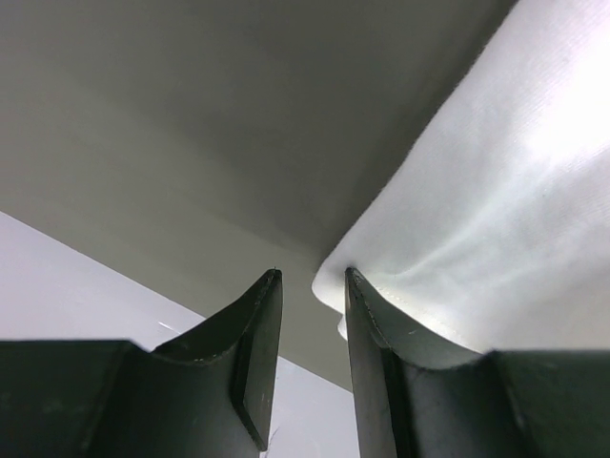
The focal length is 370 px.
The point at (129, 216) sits 19.8 centimeters from the camera.
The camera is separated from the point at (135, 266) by 25.7 centimeters.
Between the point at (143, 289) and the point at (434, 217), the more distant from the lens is the point at (143, 289).
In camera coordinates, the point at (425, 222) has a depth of 11.0 centimeters.
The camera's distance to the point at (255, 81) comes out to 10.2 centimeters.
